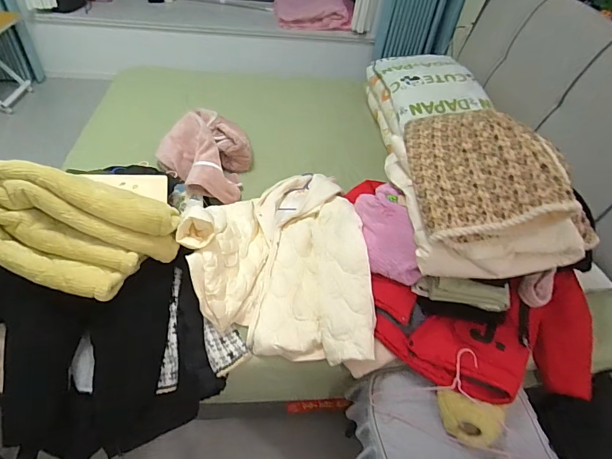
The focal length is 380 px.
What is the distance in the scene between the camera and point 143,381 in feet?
2.888

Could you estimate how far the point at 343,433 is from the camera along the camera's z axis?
4.224ft

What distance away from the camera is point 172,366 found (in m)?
0.913

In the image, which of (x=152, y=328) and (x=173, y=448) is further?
(x=173, y=448)

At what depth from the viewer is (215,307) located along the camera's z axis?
97.4 cm

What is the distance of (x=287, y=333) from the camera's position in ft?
3.298

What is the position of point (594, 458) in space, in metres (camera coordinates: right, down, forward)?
(0.806, 0.642, 1.099)

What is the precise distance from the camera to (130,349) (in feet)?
2.868

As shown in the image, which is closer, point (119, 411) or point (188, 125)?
point (119, 411)

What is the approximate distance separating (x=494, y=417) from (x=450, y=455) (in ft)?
0.449

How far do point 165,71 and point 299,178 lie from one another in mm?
952

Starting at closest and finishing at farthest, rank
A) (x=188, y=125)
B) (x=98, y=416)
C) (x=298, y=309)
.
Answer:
(x=98, y=416) → (x=298, y=309) → (x=188, y=125)

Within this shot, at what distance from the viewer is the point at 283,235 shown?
4.003ft

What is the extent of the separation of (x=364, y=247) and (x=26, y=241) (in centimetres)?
81.8

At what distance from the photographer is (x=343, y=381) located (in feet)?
3.908

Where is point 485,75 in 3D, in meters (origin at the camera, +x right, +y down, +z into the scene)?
(0.867, -0.743, 1.874)

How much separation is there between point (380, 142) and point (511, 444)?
1.246 metres

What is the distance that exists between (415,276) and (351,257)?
0.175 metres

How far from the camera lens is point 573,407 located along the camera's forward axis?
1115 millimetres

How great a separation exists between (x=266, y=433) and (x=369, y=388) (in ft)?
1.841

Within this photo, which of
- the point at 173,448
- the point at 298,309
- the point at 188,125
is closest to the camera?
the point at 298,309

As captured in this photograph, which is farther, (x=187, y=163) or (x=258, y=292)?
(x=187, y=163)

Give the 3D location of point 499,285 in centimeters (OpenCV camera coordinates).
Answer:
(48.8, 14.0, 98.3)
